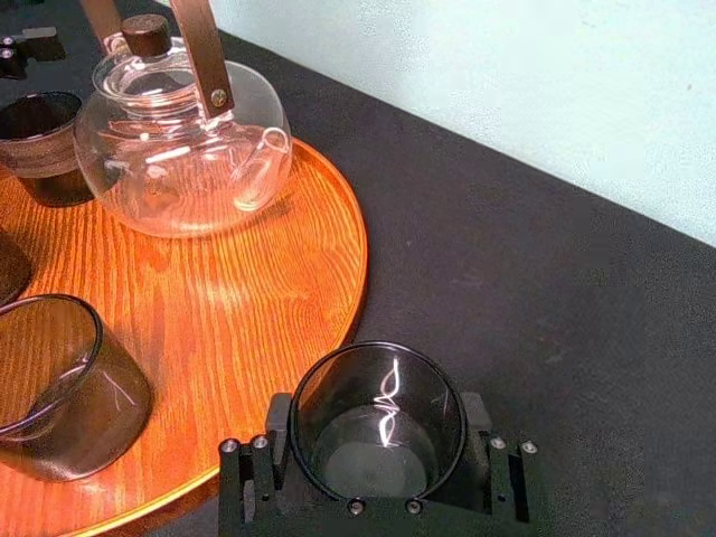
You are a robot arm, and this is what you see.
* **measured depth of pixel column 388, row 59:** 41 cm.
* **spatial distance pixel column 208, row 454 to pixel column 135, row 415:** 4 cm.
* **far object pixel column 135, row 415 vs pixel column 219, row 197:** Pixel column 219, row 197.
